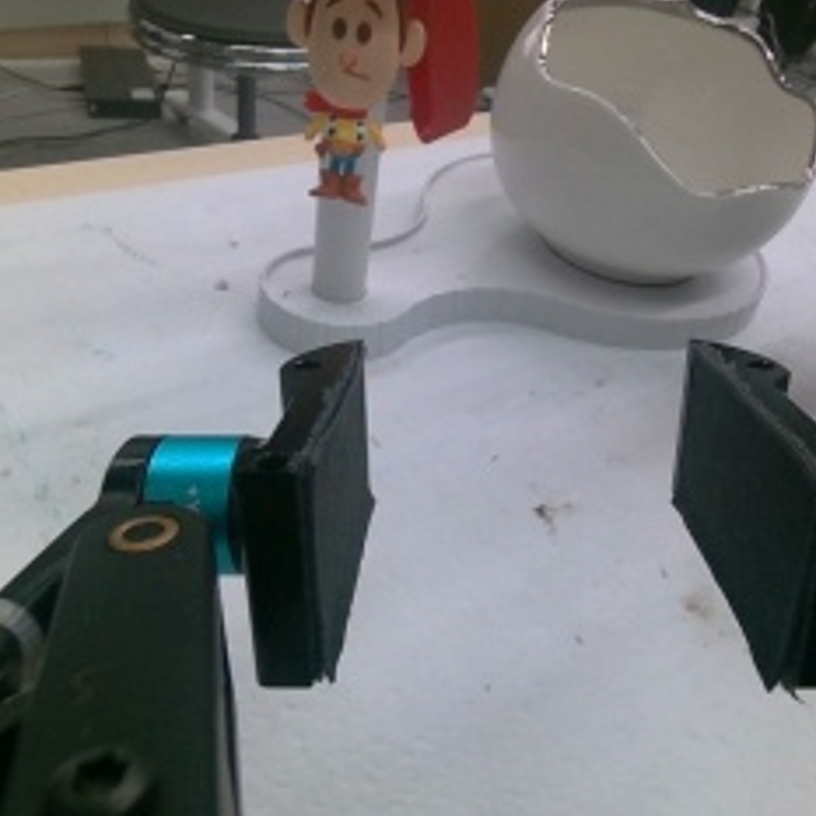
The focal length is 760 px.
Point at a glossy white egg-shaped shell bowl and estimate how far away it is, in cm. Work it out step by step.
Position in the image: (621, 176)
Endpoints: (507, 54), (787, 222)
Size in the image = √((787 - 507)² + (222 - 54)²) = 327 px
Real size ≈ 12.7 cm
Distance = focal length × real size / size in the image = 760 × 12.7 / 327 = 29.5 cm
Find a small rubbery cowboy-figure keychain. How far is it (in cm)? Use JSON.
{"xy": [358, 33], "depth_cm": 21.5}
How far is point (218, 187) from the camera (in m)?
0.360
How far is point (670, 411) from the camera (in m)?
0.283
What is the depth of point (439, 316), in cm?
29.7
